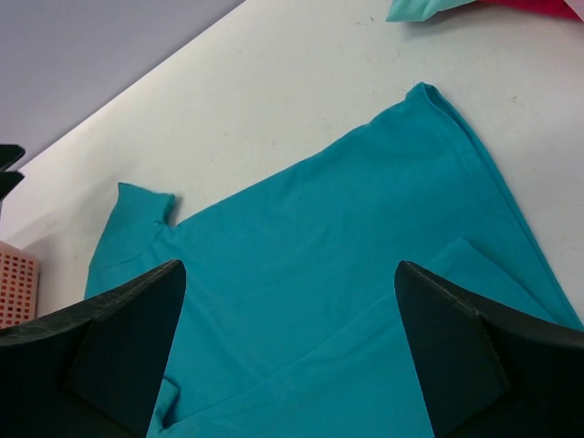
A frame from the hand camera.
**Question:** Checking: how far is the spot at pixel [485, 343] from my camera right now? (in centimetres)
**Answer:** 7.7 cm

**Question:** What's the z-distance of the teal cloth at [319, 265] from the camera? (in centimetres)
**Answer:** 35.4 cm

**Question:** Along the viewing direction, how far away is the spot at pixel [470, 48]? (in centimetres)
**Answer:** 33.7 cm

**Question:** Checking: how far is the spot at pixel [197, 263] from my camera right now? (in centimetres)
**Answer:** 43.5 cm

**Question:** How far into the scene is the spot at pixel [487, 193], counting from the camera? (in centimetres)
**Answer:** 29.3 cm

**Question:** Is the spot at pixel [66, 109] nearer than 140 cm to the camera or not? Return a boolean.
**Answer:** True

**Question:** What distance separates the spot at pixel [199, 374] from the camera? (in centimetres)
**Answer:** 38.9 cm

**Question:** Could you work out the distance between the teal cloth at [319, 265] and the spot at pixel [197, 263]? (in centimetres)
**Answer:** 16.3 cm

